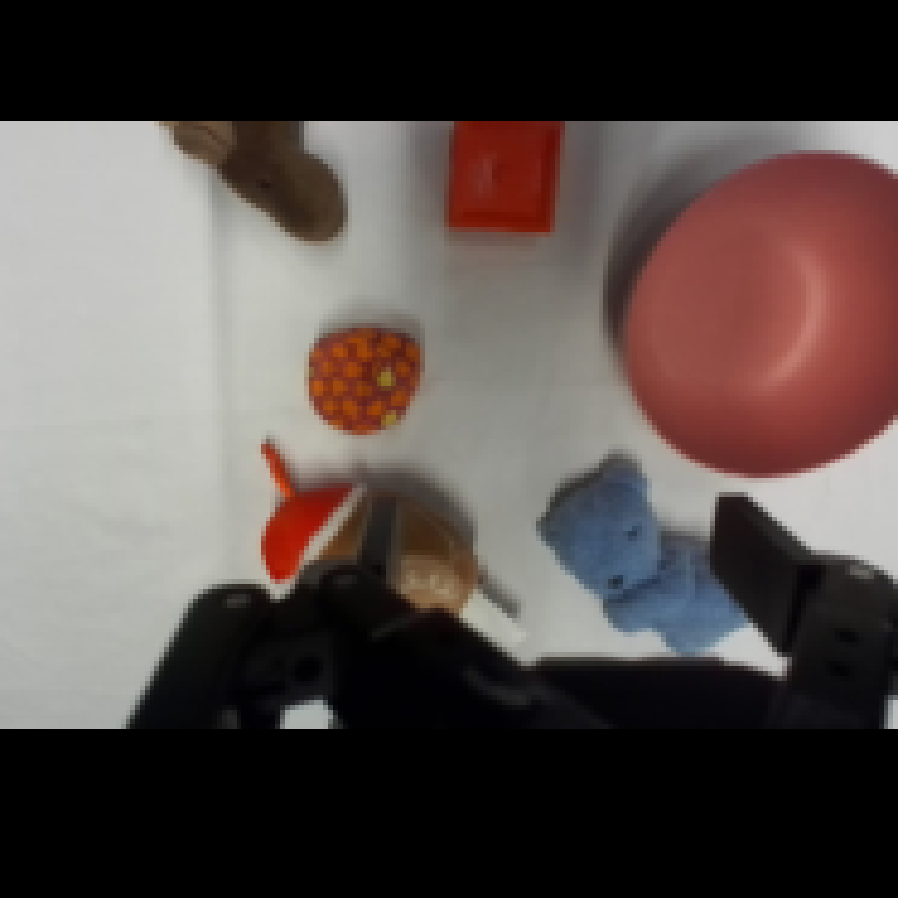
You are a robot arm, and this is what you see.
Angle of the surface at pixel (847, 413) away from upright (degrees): 24 deg
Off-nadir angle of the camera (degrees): 19 deg
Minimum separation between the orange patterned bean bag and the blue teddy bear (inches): 4.7 inches
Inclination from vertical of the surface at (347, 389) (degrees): 69 deg
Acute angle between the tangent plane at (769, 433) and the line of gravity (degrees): 30 deg
